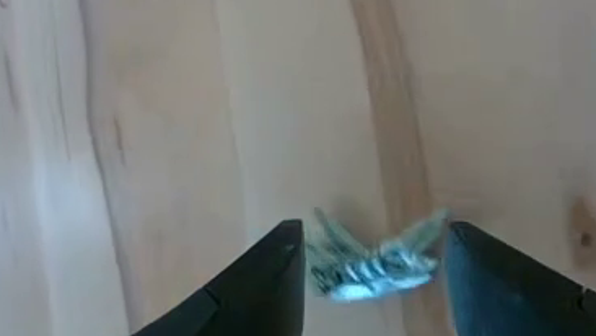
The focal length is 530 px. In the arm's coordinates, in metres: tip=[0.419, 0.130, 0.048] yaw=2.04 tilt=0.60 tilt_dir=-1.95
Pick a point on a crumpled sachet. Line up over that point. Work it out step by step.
Crumpled sachet: pixel (370, 260)
Where the gripper would land: (408, 236)
Offset right in the picture ≈ -0.010 m
Offset up in the picture ≈ -0.006 m
Picture right, in the arm's axes = (cos(yaw), sin(yaw)) = (cos(2.04), sin(2.04)) = (-0.452, 0.892)
Picture up, in the arm's axes = (-sin(yaw), cos(yaw)) = (-0.892, -0.452)
Move = offset right * picture right + offset up * picture up = -0.010 * (-0.452, 0.892) + (-0.006) * (-0.892, -0.452) = (0.010, -0.006) m
Goal = tip + move = (0.419, 0.130) + (0.010, -0.006) = (0.429, 0.124) m
Length of the move = sqrt(0.010^2 + (-0.006)^2) = 0.012 m
Lined up to begin with (within 0.02 m)? 0.012 < 0.02, so yes
